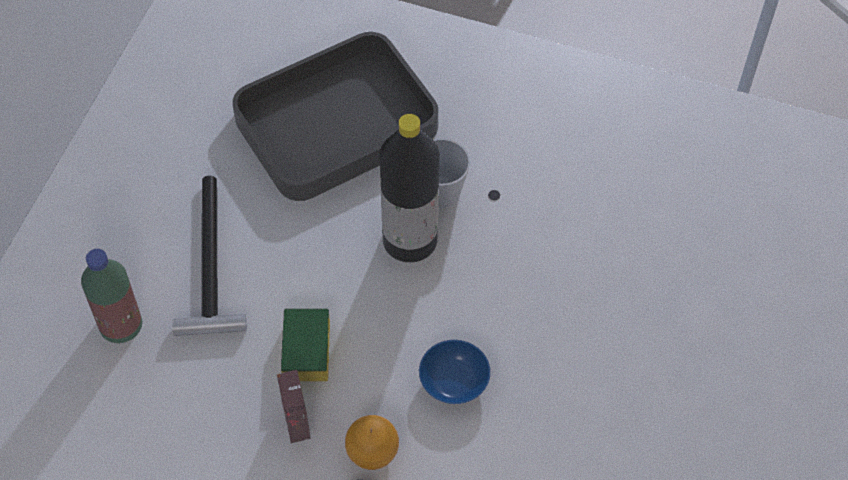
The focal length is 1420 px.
Is it the surface at (19, 202) or the sponge at pixel (306, 343) that's farther from the camera?
surface at (19, 202)
When you look at this picture and think about how far things are from the camera, which would you say is nearer, the box at pixel (293, 406) or the surface at (446, 9)?
box at pixel (293, 406)
If I'm looking through this camera, how far away is the bottle at pixel (409, 192) in m? Just the number.
2.08
Give me the depth of the surface at (477, 393). Use m. Just the number.
2.10
Which is closer to where the photo was taken from, the surface at (88, 214) or the surface at (809, 65)?
surface at (88, 214)
